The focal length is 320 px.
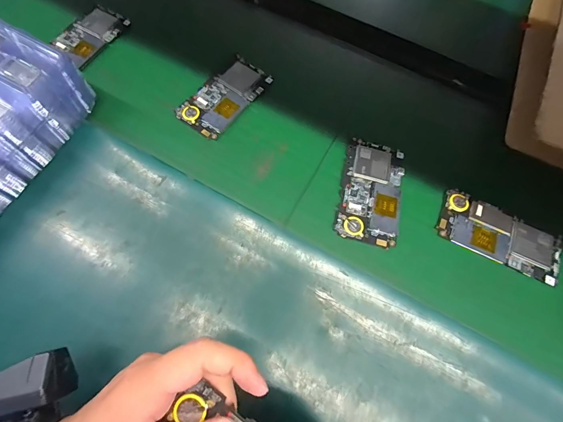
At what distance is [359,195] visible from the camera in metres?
0.37

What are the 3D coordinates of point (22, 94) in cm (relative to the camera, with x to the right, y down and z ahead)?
(-24.4, -11.0, 27.8)

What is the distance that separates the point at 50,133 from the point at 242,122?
0.21m

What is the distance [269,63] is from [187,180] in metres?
0.36

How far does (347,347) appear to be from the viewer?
31.0 centimetres

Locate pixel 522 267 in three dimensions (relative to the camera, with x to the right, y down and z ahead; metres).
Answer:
(0.249, 0.057, 0.357)

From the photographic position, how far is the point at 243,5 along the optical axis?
1.623ft

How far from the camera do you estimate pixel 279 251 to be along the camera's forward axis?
1.070 ft

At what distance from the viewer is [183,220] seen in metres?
0.33

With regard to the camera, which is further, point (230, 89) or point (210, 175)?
point (230, 89)

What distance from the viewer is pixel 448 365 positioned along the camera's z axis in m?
0.31

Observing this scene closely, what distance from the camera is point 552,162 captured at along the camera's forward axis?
1.345 feet

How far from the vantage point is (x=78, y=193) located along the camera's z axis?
0.33 m

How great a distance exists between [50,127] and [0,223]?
4.40 inches

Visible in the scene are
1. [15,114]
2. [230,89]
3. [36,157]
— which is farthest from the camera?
[230,89]

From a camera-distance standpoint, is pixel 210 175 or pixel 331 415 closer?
pixel 331 415

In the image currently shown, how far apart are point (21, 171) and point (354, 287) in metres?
0.36

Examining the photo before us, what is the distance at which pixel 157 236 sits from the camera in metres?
0.32

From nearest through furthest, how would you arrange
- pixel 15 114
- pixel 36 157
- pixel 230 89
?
pixel 15 114 → pixel 36 157 → pixel 230 89

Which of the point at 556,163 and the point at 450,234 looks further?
the point at 556,163

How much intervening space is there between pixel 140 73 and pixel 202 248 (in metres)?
0.29

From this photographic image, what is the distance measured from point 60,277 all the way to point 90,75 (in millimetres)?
249

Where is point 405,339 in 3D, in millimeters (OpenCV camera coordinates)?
(113, 118, 315)
